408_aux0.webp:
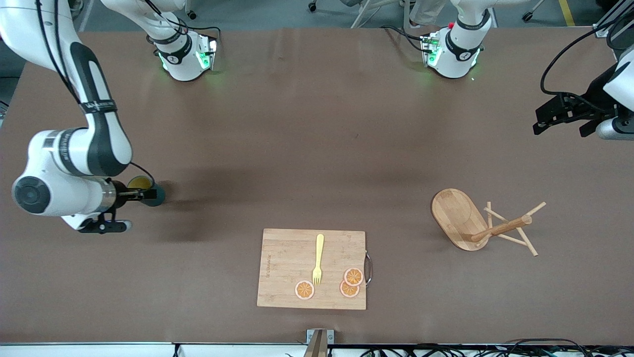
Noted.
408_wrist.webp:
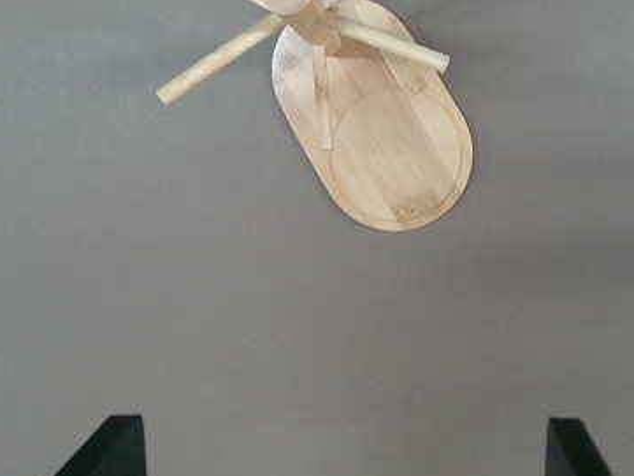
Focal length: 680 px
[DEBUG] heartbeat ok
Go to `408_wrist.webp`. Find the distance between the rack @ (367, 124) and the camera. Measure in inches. 23.8 inches
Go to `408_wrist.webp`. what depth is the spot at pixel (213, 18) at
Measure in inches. 23.8 inches
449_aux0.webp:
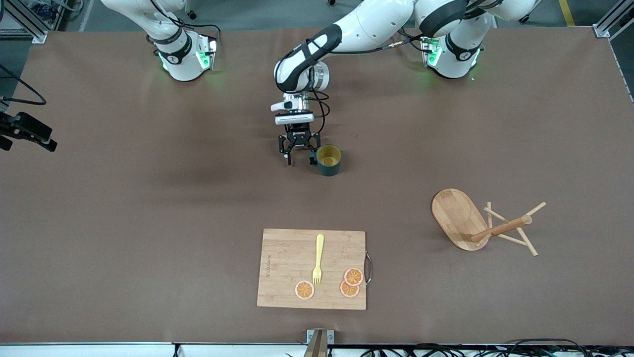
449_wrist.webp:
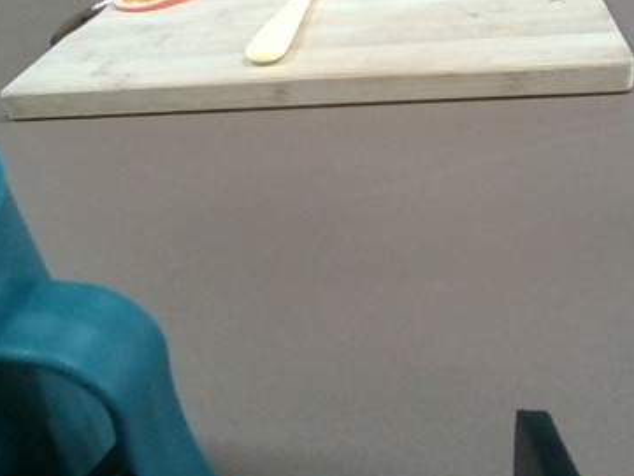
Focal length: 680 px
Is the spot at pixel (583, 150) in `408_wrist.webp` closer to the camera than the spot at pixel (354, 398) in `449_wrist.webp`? no
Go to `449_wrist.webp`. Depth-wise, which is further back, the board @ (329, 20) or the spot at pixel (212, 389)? the board @ (329, 20)
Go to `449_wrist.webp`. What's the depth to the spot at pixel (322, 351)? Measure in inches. 8.6 inches
